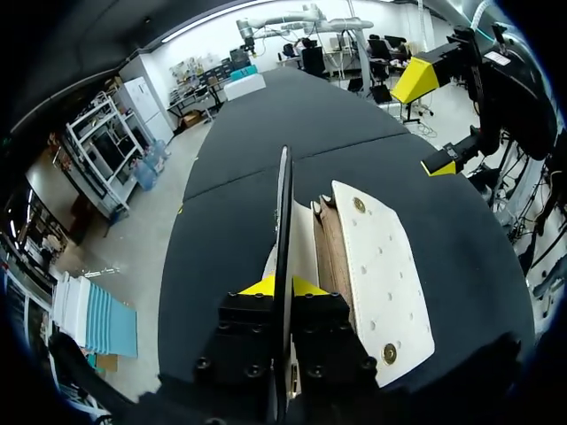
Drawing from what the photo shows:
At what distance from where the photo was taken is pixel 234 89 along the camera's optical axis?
118.7cm

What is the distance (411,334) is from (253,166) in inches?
18.58

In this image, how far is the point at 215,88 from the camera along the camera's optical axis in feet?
12.543

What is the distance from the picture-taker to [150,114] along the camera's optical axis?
10.065 ft

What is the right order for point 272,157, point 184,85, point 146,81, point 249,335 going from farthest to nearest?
point 184,85, point 146,81, point 272,157, point 249,335

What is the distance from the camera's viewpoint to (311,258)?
0.161 m

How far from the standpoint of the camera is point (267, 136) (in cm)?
57.1

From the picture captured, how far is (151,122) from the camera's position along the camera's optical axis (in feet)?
10.301

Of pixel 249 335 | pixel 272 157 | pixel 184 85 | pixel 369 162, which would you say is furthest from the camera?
pixel 184 85

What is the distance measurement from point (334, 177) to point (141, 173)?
3.030 metres

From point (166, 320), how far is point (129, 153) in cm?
364.9

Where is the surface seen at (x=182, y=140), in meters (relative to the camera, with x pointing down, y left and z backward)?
(-1.584, 2.278, -3.565)

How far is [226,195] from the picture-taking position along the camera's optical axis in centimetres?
43.0

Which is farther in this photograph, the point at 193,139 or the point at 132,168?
the point at 193,139

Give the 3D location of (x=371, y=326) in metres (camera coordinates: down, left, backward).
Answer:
(0.082, -0.063, -0.104)

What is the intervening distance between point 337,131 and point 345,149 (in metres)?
0.099

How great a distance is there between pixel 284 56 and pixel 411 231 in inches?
203.66

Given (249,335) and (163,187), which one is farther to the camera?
(163,187)

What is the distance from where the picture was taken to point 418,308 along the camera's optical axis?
13.1cm

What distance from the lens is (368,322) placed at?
10.5cm

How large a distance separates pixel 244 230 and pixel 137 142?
387.8 cm

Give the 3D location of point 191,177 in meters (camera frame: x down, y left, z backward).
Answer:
(-0.106, 0.293, -0.544)

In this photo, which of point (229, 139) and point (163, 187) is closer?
point (229, 139)
